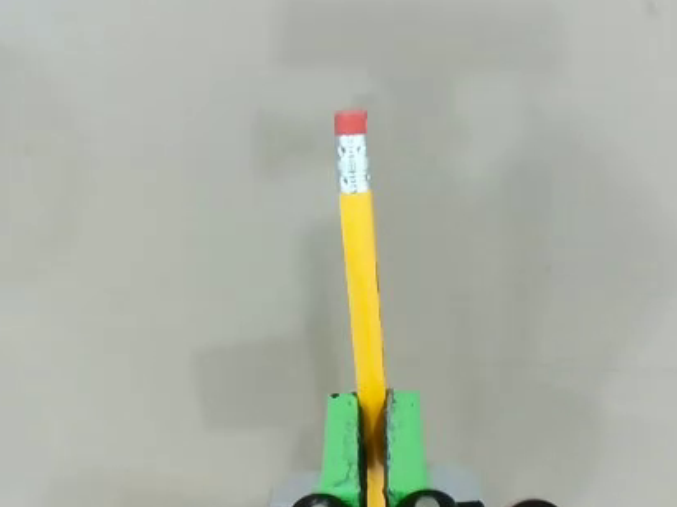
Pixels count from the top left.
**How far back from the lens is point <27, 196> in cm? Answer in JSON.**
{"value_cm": 17.2}

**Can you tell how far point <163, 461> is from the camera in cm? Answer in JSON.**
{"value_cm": 19.3}

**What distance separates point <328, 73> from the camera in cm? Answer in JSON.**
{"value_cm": 15.8}

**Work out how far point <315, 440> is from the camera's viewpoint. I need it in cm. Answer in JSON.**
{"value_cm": 18.7}

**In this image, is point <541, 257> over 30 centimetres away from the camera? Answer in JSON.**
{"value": false}

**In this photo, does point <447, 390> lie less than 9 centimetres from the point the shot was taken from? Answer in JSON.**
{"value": false}

